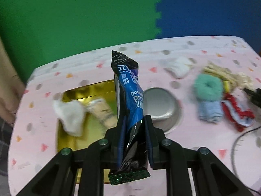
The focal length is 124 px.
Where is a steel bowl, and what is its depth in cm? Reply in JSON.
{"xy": [159, 105], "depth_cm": 26.5}
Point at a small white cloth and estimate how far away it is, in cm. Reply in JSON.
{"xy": [178, 66], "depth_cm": 36.1}
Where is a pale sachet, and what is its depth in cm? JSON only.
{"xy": [103, 111], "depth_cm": 28.9}
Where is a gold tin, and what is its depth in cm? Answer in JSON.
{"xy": [66, 139], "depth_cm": 24.8}
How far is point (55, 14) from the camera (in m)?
0.37
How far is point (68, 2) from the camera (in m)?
0.35
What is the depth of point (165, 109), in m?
0.26
